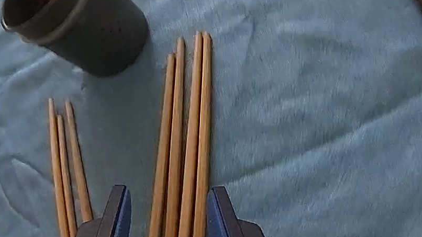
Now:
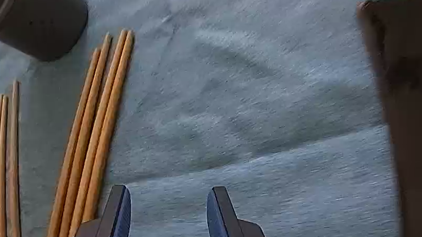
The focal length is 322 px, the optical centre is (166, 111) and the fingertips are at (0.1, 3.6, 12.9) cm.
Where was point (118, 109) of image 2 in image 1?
[212, 107]
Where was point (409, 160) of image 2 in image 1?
out of view
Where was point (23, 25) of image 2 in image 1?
[93, 32]
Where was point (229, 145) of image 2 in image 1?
[338, 118]
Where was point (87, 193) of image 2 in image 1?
[194, 198]
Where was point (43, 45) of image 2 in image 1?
[109, 55]
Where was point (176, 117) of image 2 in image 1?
[279, 104]
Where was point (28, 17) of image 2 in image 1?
[99, 23]
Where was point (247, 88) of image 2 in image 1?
[340, 66]
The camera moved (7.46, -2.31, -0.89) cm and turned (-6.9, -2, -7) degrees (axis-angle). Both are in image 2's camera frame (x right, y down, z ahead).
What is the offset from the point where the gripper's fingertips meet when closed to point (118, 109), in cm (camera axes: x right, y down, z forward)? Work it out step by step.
Same point in image 1: (212, 107)
Lens distortion: small
Corrected for the turn = (212, 107) rotated by (6.9, 2, 7) degrees = (226, 74)
Parallax in x = 226 - 118 = 108 px
Pixels from centre = 226 - 166 = 60 px
Depth = (focal length * move right - pixels from centre * move ahead) / parallax = (322 * 7.46 - 60 * (-0.89)) / 108 = (2402.12 - (-53.4)) / 108 = 2455.52 / 108 = 22.7 cm
Right of the camera = (x - centre x) * depth / focal length = (118 - 166) * 22.7 / 322 = -3.4 cm
Down from the camera = (y - centre y) * depth / focal length = (109 - 111) * 22.7 / 322 = -0.1 cm
From the fingertips = (right, down, depth) - fingertips = (-3.4, -0.1, 22.7) - (0.1, 3.6, 12.9) = (-3.5, -3.7, 9.8) cm
Between the fingers? no
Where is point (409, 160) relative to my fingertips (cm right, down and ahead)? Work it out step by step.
Same point in image 1: out of view, so can't triangulate
Depth by eye: about 12.1 cm
Right of the camera: about 11.7 cm
Down from the camera: about 2.4 cm
From the fingertips = (right, down, depth) - fingertips = (11.7, 2.4, 12.1) - (0.1, 3.6, 12.9) = (11.6, -1.2, -0.8) cm
Between the fingers? no
